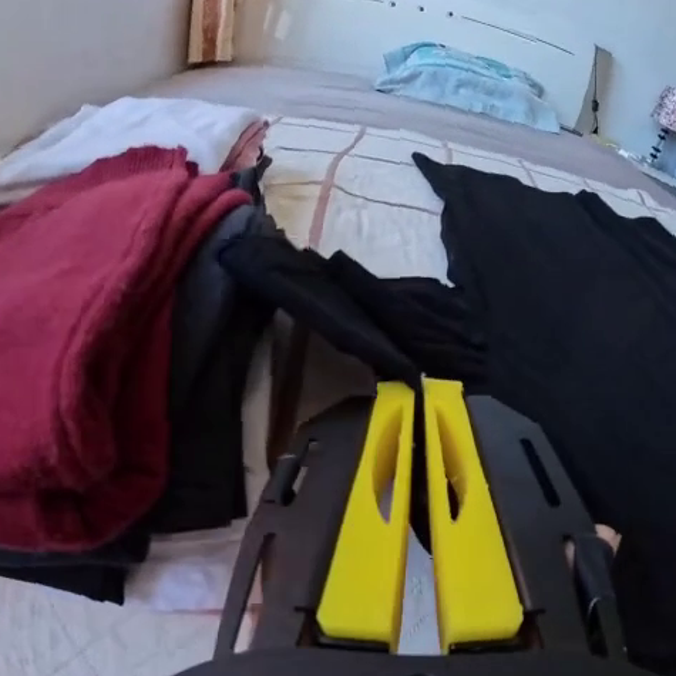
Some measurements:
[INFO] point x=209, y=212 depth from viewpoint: 21 cm
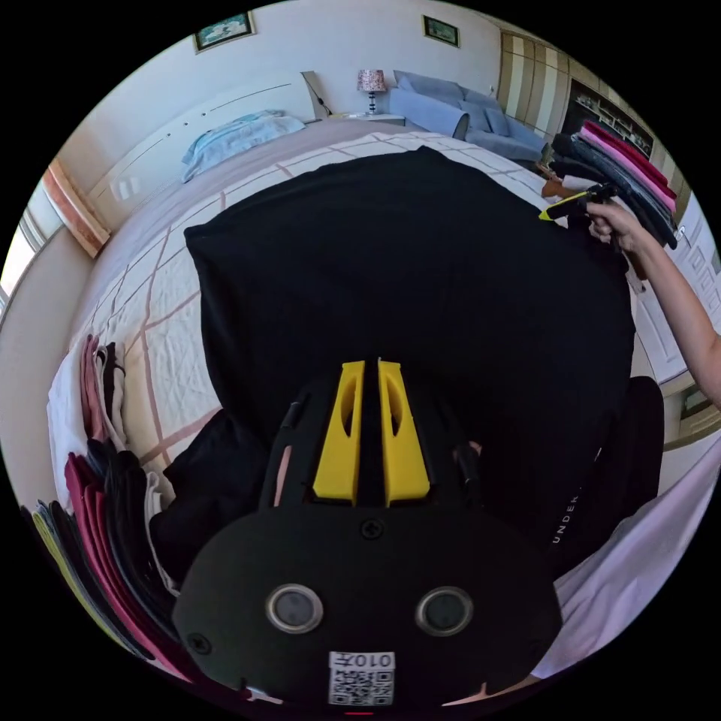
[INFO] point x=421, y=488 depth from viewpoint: 6 cm
